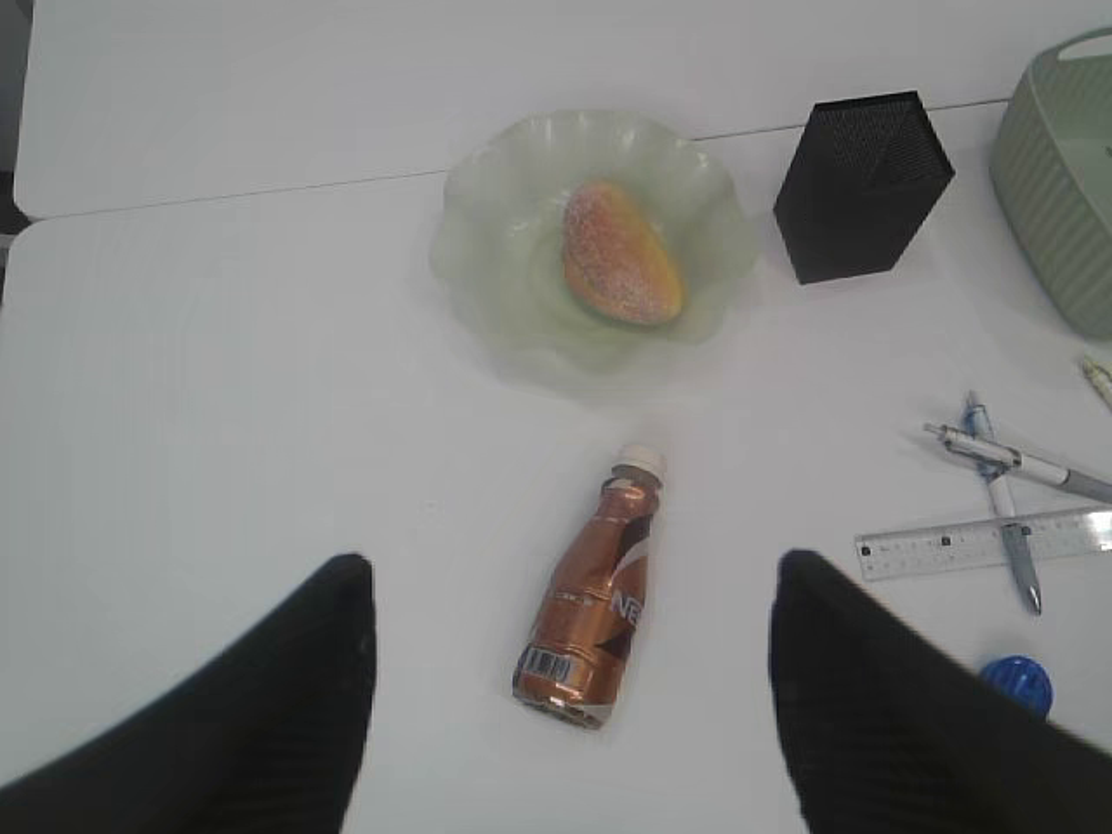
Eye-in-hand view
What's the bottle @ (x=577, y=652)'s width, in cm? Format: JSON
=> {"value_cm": 5.2}
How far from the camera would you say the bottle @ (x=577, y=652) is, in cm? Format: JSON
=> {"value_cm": 45.9}
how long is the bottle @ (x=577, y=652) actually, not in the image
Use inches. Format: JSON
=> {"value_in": 6.5}
